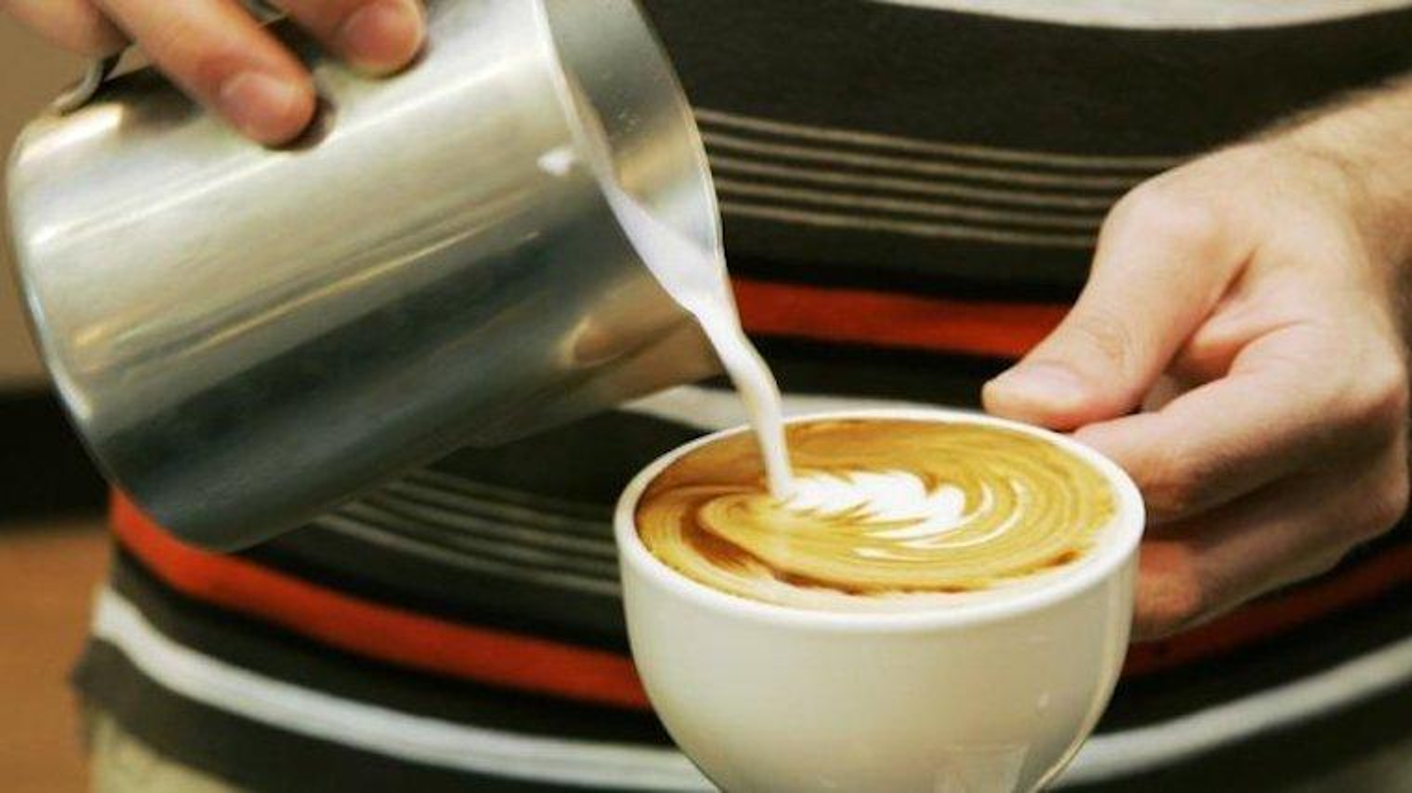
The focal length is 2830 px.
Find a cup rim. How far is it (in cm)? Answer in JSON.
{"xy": [889, 619], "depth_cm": 51.0}
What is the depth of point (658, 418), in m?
0.69
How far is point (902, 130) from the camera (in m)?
0.69
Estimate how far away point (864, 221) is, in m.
0.69
